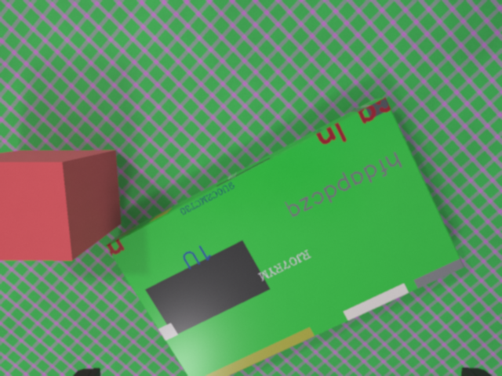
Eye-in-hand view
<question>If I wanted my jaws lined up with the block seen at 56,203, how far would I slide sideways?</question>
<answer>Left: 3.8 in.</answer>
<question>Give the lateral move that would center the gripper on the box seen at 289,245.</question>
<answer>Right: 0.5 in.</answer>
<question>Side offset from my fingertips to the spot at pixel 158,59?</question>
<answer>Left: 2.4 in.</answer>
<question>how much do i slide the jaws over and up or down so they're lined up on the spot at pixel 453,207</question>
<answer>Right: 4.4 in / up: 1.0 in.</answer>
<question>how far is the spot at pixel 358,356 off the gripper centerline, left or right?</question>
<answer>Right: 2.4 in.</answer>
